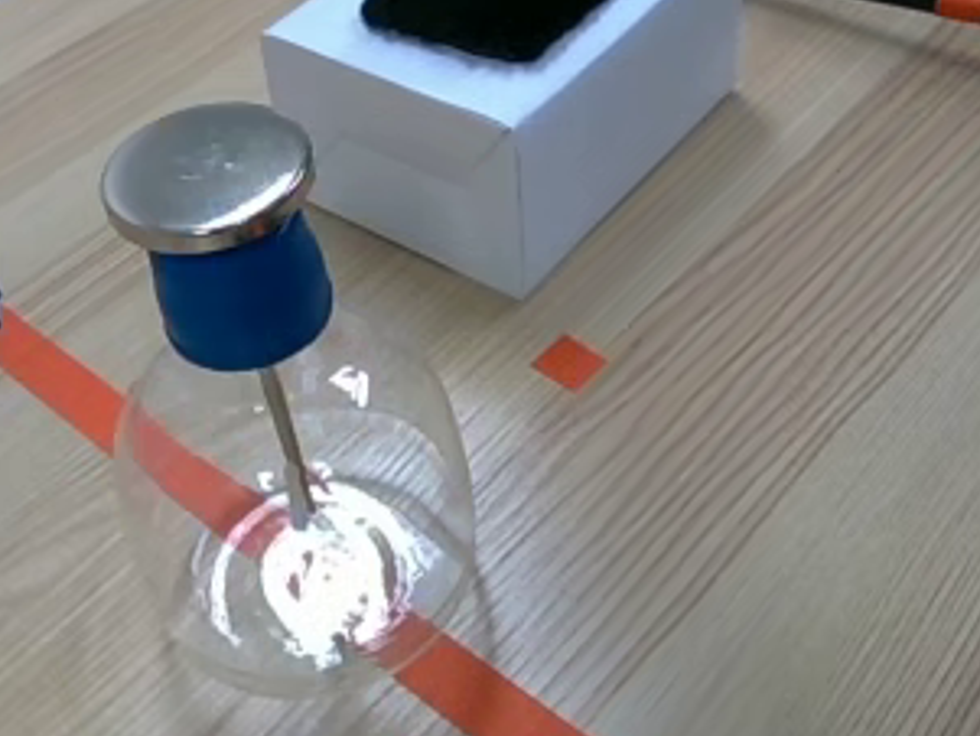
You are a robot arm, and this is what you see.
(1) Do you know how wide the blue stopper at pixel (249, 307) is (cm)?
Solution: 3.8 cm
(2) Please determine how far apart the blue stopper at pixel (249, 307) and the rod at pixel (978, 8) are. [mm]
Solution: 371 mm
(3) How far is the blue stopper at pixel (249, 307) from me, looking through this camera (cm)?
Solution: 28.3 cm
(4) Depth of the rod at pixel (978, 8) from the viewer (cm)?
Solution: 51.0 cm
